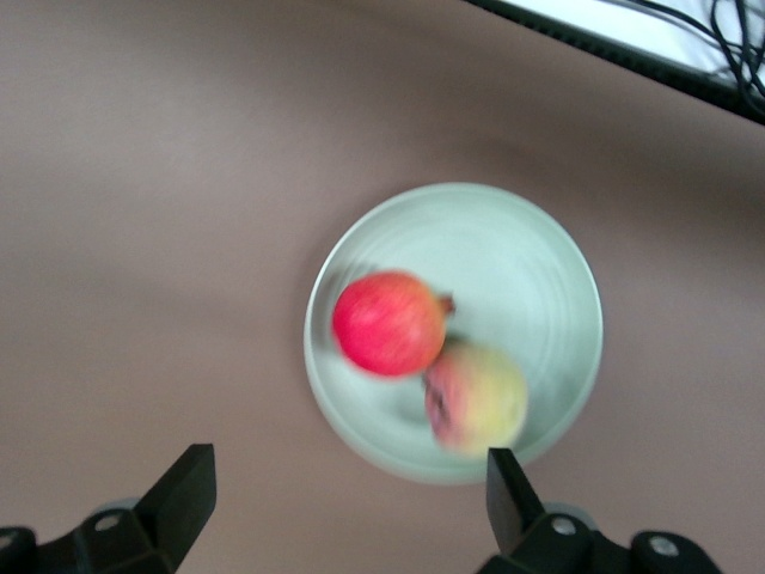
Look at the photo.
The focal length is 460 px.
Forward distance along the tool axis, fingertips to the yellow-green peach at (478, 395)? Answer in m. 0.145 meters.
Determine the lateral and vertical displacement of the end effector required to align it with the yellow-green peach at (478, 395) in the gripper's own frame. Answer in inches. Right 3.0 inches and down 1.1 inches.
